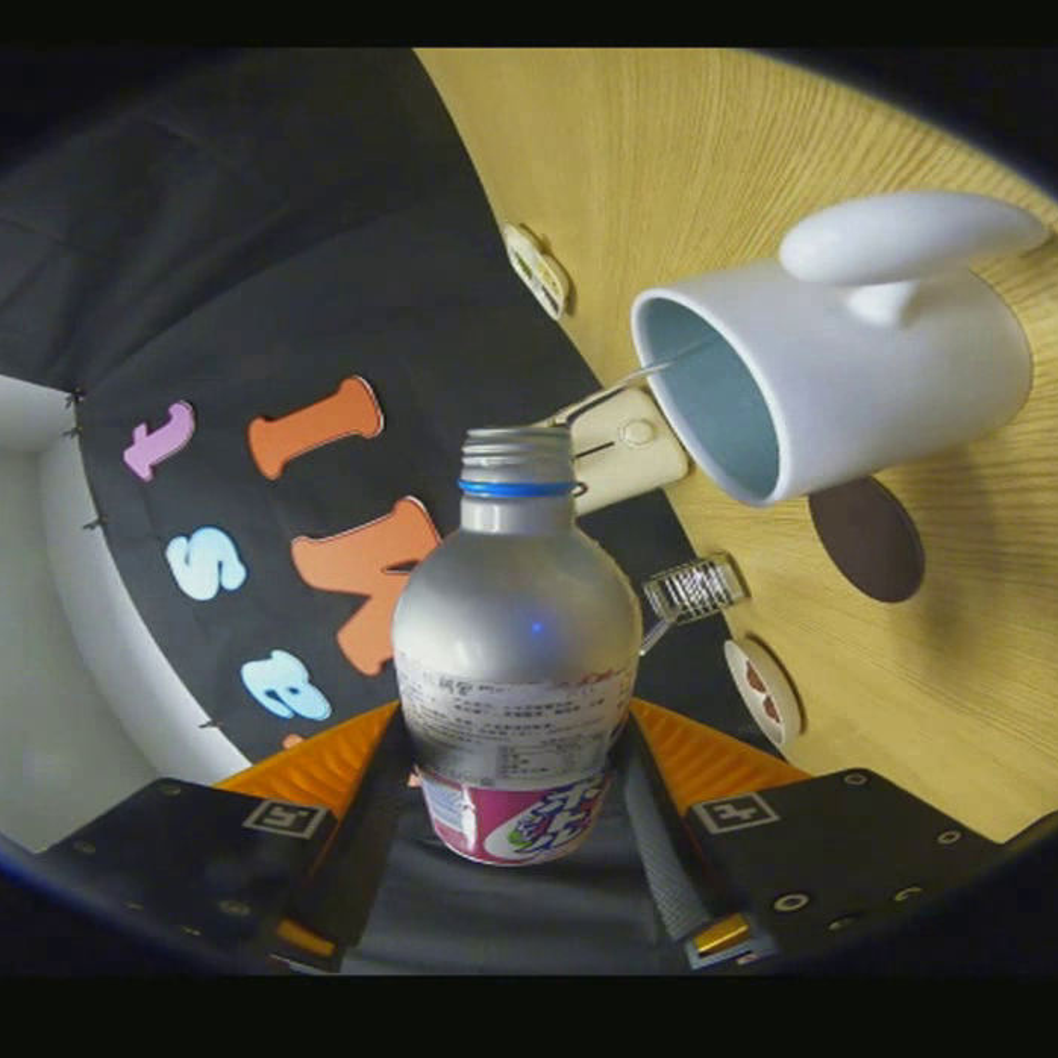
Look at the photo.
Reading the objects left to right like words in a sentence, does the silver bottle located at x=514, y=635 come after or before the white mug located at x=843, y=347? before
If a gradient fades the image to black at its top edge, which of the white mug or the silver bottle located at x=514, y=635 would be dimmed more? the white mug
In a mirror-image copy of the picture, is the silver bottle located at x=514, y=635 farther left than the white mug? no
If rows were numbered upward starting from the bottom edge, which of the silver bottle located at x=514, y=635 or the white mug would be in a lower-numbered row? the silver bottle
